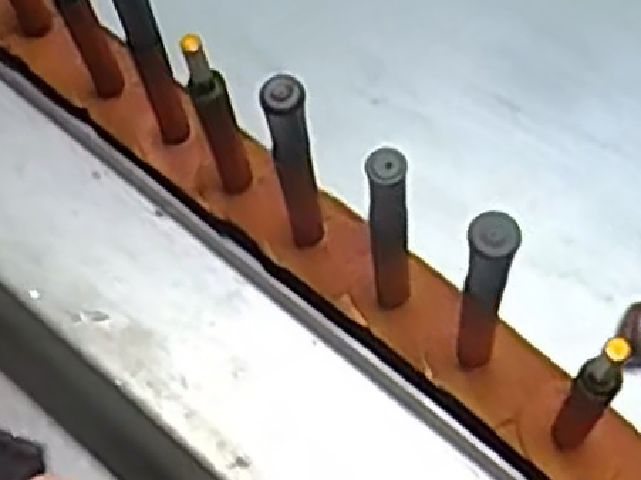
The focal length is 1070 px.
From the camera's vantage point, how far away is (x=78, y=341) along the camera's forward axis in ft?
1.82

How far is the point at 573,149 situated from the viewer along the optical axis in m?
0.60

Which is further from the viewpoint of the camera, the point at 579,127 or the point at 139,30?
the point at 579,127

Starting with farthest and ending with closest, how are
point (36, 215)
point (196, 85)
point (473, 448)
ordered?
point (36, 215), point (473, 448), point (196, 85)

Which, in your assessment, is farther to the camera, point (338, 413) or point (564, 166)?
point (564, 166)

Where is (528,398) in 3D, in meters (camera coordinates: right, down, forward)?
(0.098, 0.075, 0.509)

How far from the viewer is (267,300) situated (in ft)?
1.85

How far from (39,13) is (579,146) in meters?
0.32

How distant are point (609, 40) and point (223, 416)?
0.32 m

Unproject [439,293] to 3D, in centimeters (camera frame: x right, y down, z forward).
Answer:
(5.9, 2.7, 53.4)

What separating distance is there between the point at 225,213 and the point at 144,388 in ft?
0.33

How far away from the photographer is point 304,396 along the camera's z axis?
0.54m

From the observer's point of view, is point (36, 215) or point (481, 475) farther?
point (36, 215)

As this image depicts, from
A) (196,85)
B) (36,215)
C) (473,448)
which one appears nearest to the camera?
(196,85)

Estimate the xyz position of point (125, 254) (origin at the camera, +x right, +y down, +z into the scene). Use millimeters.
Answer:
(-105, 8, 570)

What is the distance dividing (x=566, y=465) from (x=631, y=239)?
136 millimetres

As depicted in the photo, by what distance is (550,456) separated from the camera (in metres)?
0.50

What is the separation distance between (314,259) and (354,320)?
0.131 ft

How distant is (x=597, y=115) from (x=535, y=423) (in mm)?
197

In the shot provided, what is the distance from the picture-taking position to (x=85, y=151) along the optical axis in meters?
0.60

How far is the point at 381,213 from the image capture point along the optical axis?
45.6 cm

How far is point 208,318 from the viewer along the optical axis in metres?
0.56

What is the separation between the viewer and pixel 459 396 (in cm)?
51.7
